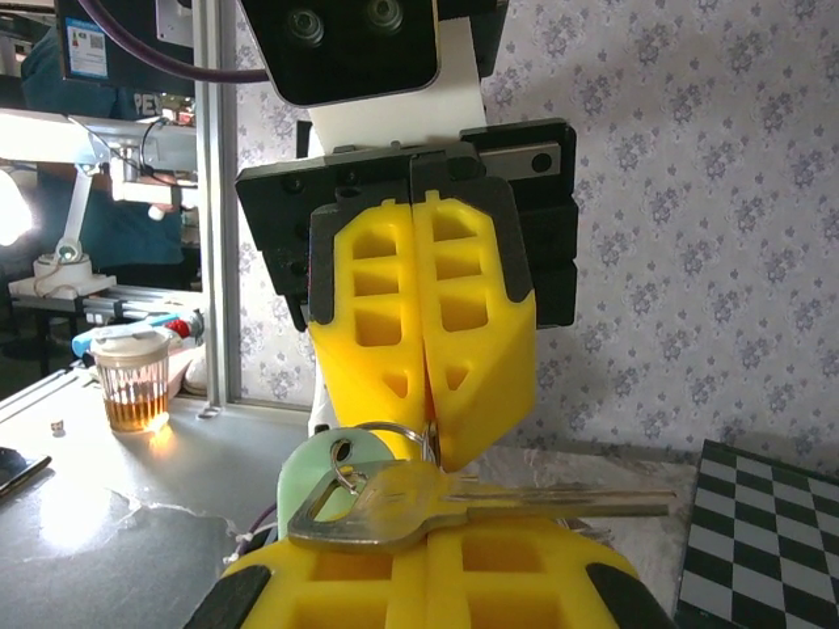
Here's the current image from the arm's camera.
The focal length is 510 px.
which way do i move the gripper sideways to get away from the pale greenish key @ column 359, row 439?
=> Right
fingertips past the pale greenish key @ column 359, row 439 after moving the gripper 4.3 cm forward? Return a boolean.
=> True
